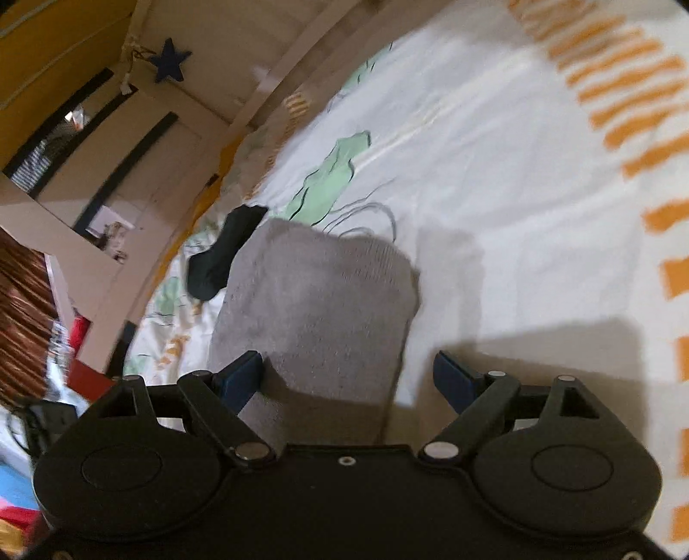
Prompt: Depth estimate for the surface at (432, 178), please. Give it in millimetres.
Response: 243 millimetres.

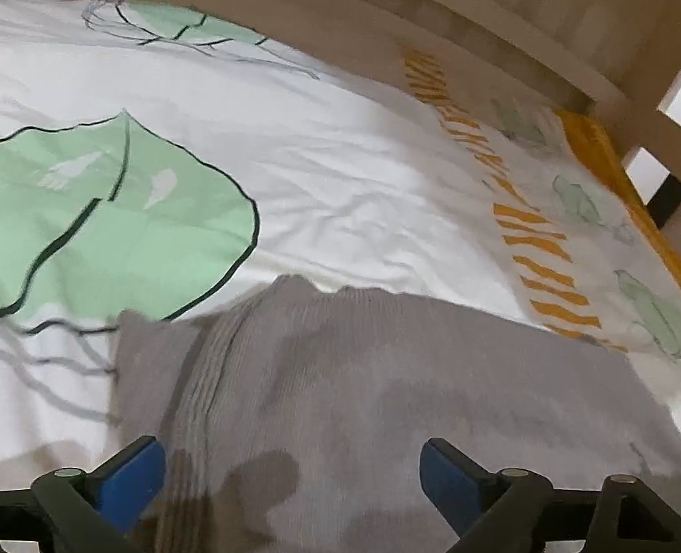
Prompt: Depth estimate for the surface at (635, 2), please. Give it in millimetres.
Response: 970 millimetres.

